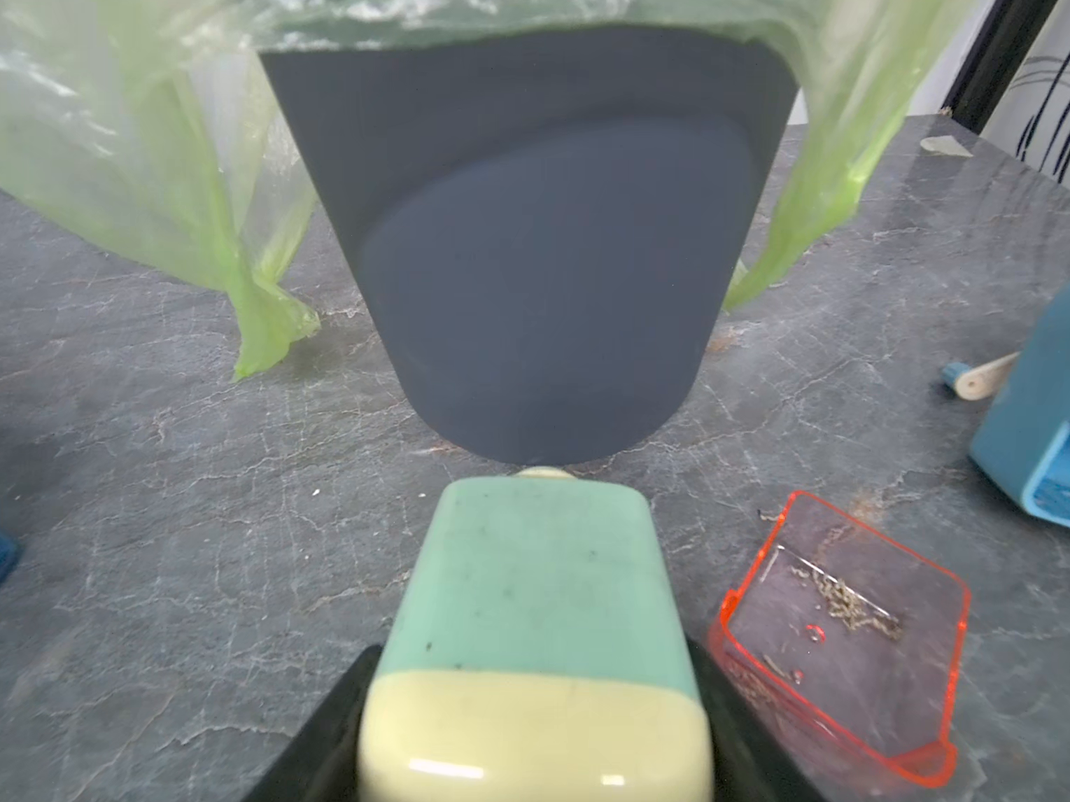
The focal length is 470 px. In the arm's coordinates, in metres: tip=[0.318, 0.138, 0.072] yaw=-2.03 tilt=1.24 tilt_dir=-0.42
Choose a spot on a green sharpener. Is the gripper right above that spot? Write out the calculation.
Green sharpener: at (526, 584)
Where the gripper would land: (533, 665)
Offset right in the picture ≈ 0.002 m
Offset up in the picture ≈ 0.003 m
Picture right, in the arm's axes = (cos(yaw), sin(yaw)) = (cos(-2.03), sin(-2.03)) = (-0.443, -0.896)
Picture up, in the arm's axes = (-sin(yaw), cos(yaw)) = (0.896, -0.443)
Move = offset right × picture right + offset up × picture up = 0.002 × (-0.443, -0.896) + 0.003 × (0.896, -0.443) = (0.002, -0.003) m
Target = tip + move = (0.318, 0.138) + (0.002, -0.003) = (0.320, 0.135) m
Distance to move = √(0.002² + (-0.003)²) = 0.004 m
Lined up (within 0.02 m)? 0.004 < 0.02, so yes
